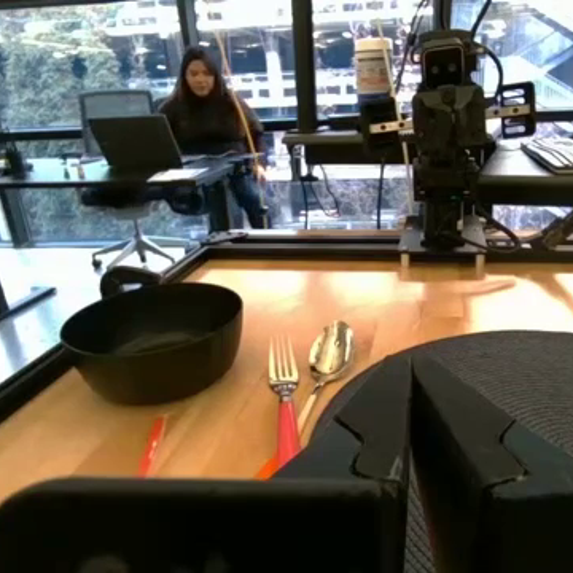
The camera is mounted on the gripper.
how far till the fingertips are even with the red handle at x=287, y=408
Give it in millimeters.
270
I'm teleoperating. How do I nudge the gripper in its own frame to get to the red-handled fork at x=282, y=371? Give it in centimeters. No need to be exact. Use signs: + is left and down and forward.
[8, 18, 33]
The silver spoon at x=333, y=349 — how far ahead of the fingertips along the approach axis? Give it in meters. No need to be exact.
0.35
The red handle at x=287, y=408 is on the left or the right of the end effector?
left
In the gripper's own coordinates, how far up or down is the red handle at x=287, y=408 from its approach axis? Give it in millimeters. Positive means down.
180
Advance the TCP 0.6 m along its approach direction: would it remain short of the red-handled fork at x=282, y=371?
No.
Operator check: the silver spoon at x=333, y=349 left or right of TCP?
left
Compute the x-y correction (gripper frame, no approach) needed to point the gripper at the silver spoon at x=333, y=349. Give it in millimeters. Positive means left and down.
[30, 167]
